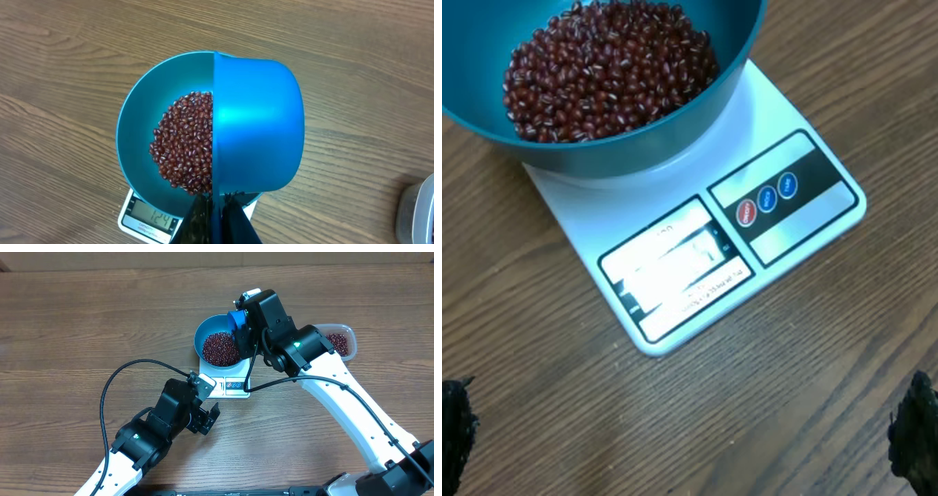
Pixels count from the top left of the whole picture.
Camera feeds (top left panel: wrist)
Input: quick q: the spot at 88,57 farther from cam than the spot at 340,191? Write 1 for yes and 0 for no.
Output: 1
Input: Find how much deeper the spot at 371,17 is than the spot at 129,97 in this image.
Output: Roughly 0.110 m.
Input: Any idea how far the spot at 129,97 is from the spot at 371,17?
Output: I get 0.371 m.
